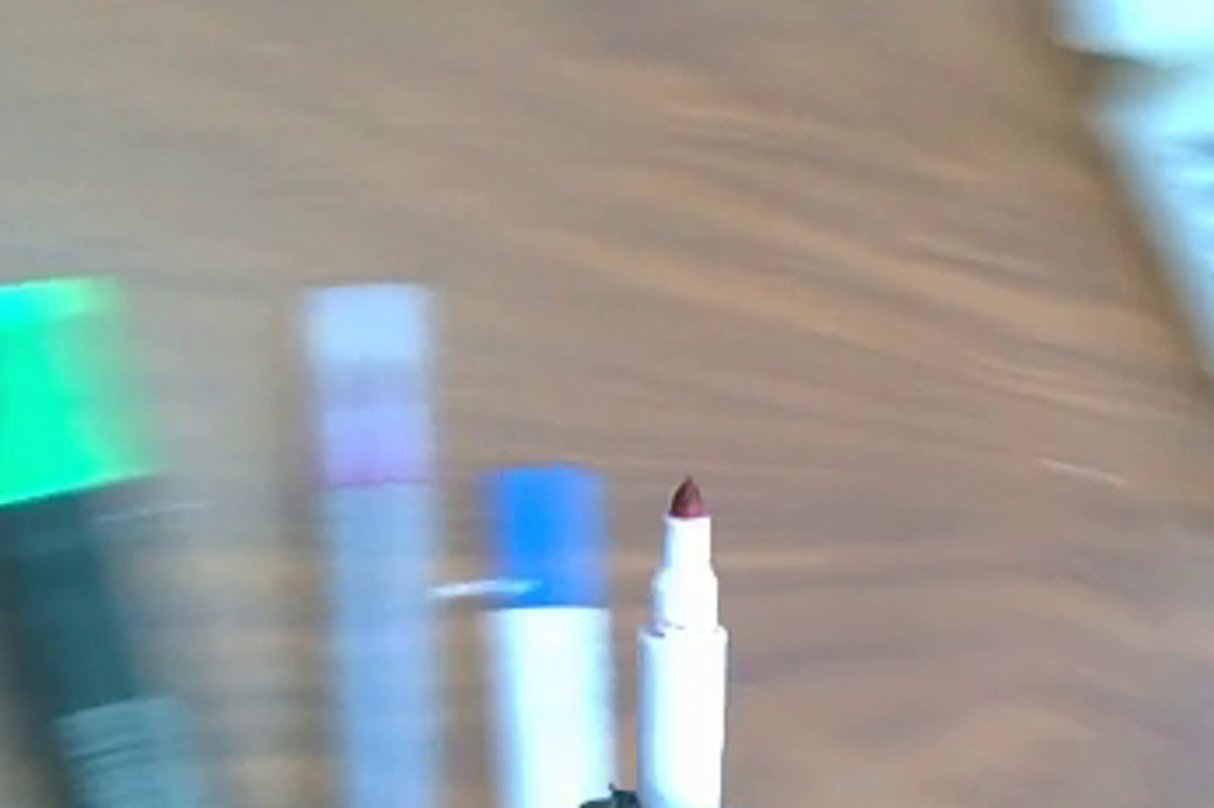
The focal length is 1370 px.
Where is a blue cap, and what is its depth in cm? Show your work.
Pixel: (547, 540)
Endpoints: (545, 466), (545, 603)
Size in pixels = 603 − 466 = 137 px
Real size ≈ 3.1 cm
Depth = focal length × real size ÷ size in pixels = 1370 × 3.1 ÷ 137 = 31.0 cm
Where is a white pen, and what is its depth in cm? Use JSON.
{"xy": [687, 645], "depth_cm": 13.4}
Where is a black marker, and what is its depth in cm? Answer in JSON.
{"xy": [8, 376], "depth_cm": 20.7}
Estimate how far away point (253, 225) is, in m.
0.26
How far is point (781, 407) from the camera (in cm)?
37.6
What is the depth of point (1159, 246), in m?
0.57
